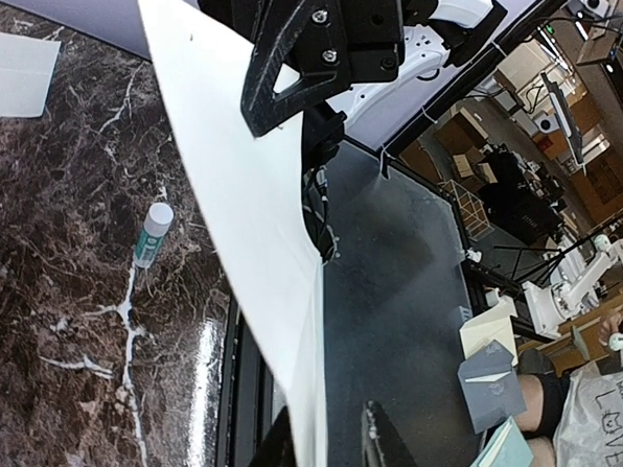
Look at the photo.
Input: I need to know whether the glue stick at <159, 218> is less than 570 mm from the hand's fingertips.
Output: Yes
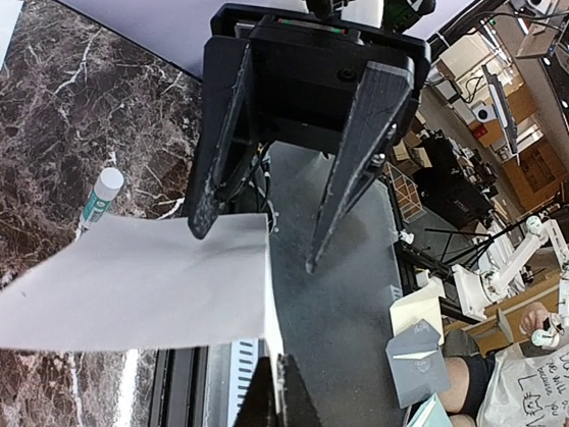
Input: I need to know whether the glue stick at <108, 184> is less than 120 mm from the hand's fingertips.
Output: No
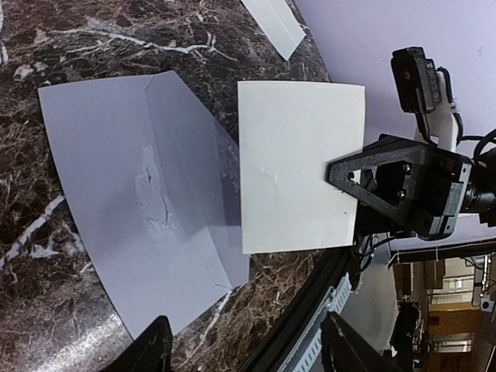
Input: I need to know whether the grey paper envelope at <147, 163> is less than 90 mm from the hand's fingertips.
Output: No
